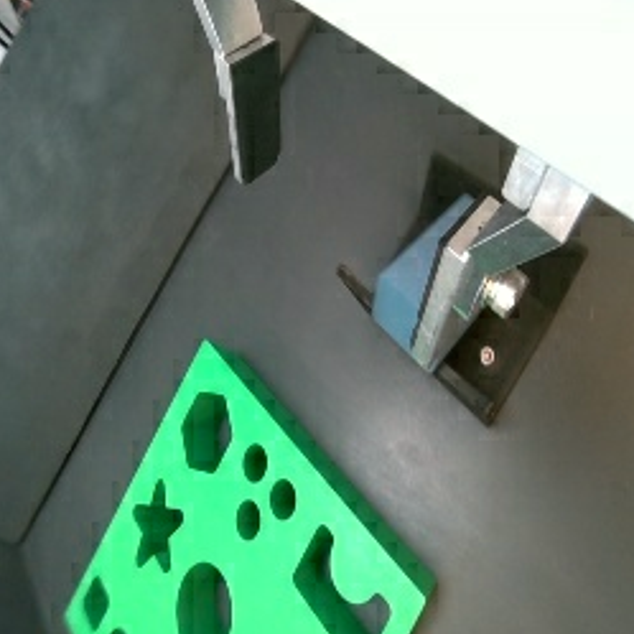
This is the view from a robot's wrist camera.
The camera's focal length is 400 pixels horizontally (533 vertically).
How big is the depth gap between the spot at (x=19, y=378) and the spot at (x=421, y=421)? A rough figure will do. Reply in plain English.
Answer: My estimate is 4 in.
please estimate depth for the spot at (x=434, y=467)
A rough figure will do. Reply in plain English.
Answer: The depth is 12 in.
how far is it the spot at (x=586, y=429) to the spot at (x=260, y=541)
A rough figure will do. Reply in plain English.
Answer: About 9 in, straight-line.
The spot at (x=569, y=576) — depth? A rough figure will do. Reply in plain English.
Answer: The depth is 10 in.
What is the distance between the camera and the spot at (x=260, y=541)? A rough figure will do. Reply in plain English.
Answer: Maybe 11 in.
